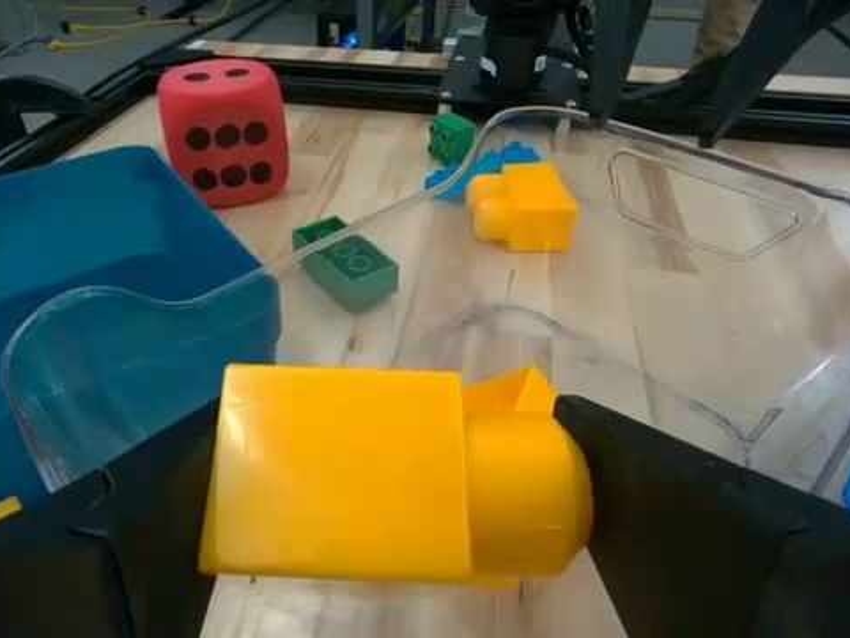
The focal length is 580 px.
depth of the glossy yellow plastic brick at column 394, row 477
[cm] Roughly 8.0 cm from the viewpoint.
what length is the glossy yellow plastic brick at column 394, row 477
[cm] Somewhere around 5.6 cm.
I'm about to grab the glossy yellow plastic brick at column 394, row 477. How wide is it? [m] Looks like 0.029 m.
